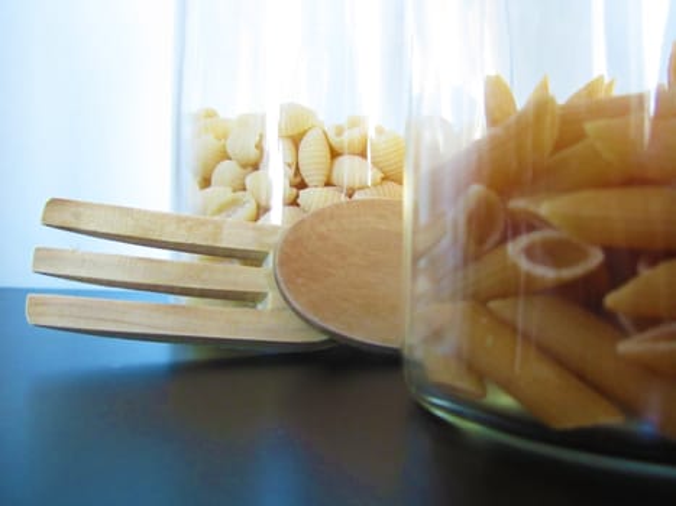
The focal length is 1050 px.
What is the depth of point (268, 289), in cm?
32.7
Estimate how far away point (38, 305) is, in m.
0.30
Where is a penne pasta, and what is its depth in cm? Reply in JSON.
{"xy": [520, 367], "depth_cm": 22.4}
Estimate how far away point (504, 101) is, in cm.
24.9
